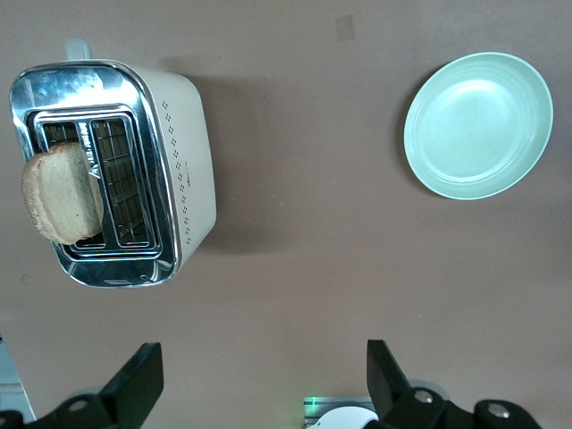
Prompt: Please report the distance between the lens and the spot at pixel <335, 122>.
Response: 50.5 centimetres

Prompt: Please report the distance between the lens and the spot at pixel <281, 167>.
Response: 53.2 centimetres

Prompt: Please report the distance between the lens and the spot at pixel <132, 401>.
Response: 12.1 centimetres

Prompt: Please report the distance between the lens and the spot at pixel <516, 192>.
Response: 52.1 centimetres

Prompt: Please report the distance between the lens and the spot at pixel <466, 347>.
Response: 61.6 centimetres

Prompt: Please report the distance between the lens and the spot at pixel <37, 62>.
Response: 50.3 centimetres

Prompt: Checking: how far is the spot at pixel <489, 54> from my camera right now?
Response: 44.6 centimetres

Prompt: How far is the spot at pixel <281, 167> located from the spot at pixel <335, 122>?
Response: 10.3 centimetres

